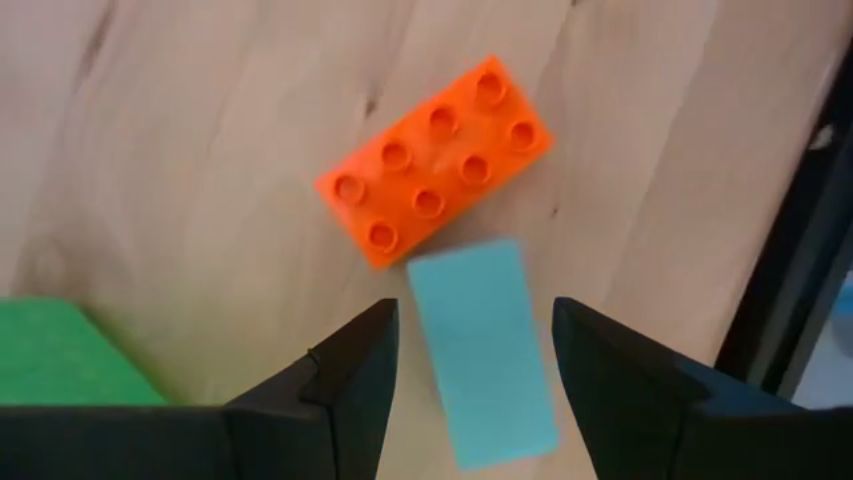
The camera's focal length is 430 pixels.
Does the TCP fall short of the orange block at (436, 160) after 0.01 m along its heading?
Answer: yes
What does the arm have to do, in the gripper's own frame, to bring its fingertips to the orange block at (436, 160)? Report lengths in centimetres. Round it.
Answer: 1 left, then 4 up, then 2 forward
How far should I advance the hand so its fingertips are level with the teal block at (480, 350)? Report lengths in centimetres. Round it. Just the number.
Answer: 1
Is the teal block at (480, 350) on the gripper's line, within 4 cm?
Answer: yes
